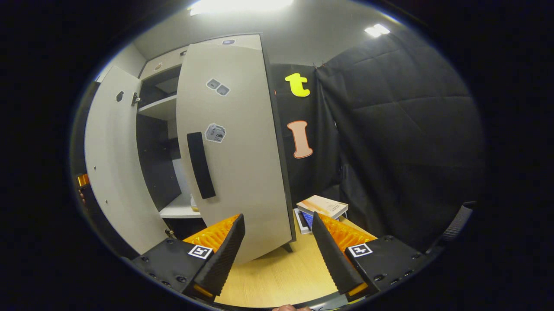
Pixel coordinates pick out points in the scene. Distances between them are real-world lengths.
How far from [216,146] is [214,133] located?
34mm

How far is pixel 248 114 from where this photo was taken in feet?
1.09

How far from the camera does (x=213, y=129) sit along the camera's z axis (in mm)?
282

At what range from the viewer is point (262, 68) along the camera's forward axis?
0.34 metres

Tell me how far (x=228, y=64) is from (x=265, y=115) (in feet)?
0.70

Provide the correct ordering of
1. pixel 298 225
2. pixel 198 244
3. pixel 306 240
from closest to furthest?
pixel 198 244, pixel 306 240, pixel 298 225

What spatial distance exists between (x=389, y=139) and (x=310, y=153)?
61.2cm

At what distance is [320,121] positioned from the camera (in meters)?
1.09

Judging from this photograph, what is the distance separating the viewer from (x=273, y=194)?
37.9 centimetres

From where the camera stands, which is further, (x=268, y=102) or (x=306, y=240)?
(x=306, y=240)

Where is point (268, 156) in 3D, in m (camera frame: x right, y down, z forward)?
(-0.025, -0.006, 0.367)

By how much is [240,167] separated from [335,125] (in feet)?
3.24

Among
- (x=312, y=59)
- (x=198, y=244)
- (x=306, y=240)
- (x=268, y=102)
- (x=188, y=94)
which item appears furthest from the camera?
(x=312, y=59)

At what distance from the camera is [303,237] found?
595 millimetres

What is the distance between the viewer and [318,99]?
1.08 metres

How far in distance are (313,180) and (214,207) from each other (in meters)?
0.92

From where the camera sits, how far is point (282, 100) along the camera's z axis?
38.18 inches

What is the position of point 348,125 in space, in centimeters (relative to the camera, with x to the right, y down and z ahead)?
(53.1, -27.8, 91.0)

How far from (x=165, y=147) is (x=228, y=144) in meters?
0.47

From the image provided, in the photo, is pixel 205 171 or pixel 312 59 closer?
pixel 205 171

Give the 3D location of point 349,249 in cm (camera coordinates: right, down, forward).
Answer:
(4.7, 6.8, 6.2)

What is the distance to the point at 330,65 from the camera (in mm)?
873

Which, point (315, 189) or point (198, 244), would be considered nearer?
point (198, 244)
